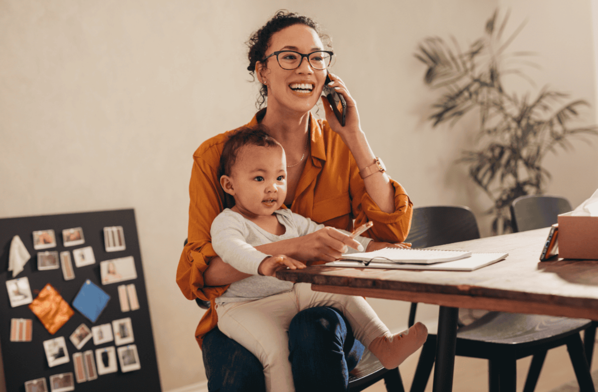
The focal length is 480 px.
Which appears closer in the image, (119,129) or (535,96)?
(119,129)

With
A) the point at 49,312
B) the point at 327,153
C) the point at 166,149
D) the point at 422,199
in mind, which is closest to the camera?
the point at 327,153

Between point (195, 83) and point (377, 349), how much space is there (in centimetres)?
186

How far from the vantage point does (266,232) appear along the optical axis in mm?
1298

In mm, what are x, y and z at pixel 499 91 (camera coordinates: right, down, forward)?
(1503, -785, 3562)

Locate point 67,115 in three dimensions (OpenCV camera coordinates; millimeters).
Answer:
(-1074, -371, 2205)

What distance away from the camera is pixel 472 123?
12.1 feet

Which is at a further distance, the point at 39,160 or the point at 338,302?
the point at 39,160

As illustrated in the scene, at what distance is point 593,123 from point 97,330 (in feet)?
11.5

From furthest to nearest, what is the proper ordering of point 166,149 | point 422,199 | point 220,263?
point 422,199 > point 166,149 > point 220,263

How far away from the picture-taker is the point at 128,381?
2213mm

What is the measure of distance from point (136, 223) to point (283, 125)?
3.84ft

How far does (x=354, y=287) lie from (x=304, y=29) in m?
0.90

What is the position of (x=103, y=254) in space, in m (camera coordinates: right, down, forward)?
(-0.92, 0.27, 2.25)

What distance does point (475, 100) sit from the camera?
3.52 metres

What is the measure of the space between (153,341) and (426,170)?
2.17 m

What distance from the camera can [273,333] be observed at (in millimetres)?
1129

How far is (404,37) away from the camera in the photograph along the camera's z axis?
11.0 feet

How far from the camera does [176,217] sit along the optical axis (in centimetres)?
249

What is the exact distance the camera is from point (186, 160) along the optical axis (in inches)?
99.6

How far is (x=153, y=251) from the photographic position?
2422 millimetres

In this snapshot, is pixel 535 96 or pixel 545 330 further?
pixel 535 96

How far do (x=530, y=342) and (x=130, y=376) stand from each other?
67.9 inches
